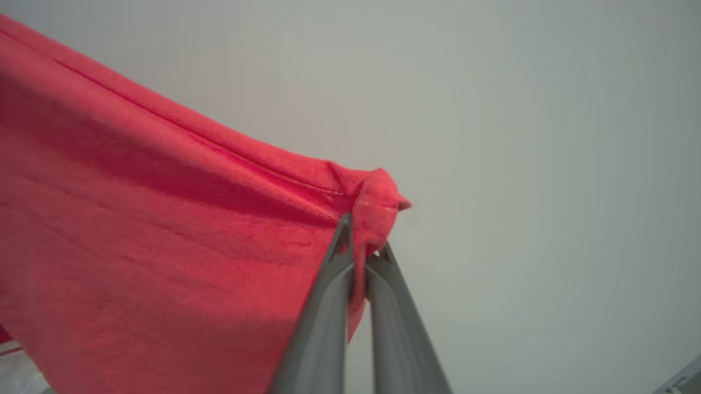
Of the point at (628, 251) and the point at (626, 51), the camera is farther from the point at (628, 251).
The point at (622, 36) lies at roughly 18.2 cm from the camera.
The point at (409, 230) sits 35.3 cm from the camera.
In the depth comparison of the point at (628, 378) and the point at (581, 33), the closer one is the point at (581, 33).
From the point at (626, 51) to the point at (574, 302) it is 24.1 cm.
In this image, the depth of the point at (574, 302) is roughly 27.7 cm.
